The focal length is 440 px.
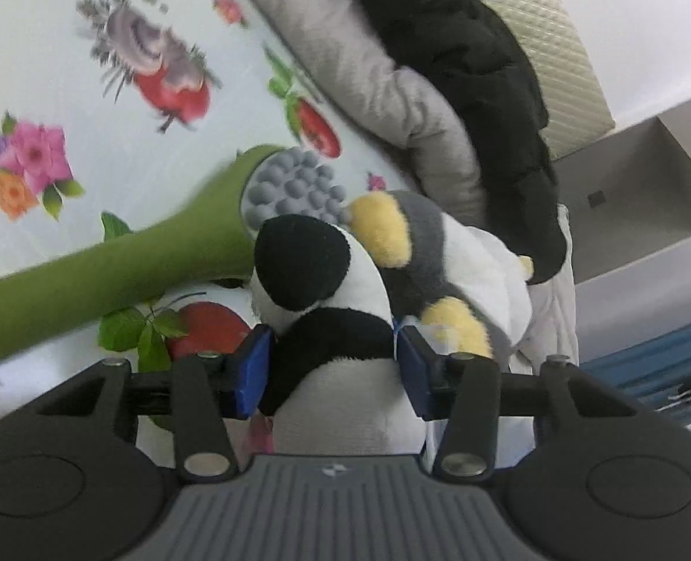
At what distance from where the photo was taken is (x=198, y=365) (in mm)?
97

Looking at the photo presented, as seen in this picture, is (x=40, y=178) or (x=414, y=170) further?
(x=414, y=170)

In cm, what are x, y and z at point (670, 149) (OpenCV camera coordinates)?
(153.4, -56.3, 154.4)

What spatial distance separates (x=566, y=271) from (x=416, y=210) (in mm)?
975

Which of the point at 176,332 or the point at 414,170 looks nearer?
the point at 176,332

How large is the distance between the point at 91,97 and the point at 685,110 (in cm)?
225.9

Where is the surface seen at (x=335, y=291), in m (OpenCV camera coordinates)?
(-0.003, 0.004, 0.147)

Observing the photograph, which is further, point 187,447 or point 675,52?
point 675,52

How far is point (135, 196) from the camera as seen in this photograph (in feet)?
0.714

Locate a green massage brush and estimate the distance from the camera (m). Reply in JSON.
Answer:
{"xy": [105, 277], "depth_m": 0.168}

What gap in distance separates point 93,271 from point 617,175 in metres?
2.318

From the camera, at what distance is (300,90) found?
0.400m

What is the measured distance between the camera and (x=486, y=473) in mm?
61

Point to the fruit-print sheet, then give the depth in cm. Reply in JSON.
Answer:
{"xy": [47, 61], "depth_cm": 17.6}

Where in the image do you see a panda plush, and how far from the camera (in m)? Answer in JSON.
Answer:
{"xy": [332, 311], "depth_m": 0.143}

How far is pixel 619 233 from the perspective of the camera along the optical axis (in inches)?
72.67

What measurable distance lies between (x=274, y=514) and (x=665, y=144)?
7.506 feet

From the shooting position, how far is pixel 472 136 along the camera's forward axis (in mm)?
503

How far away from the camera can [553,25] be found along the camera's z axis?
1.408m

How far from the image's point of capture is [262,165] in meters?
0.258
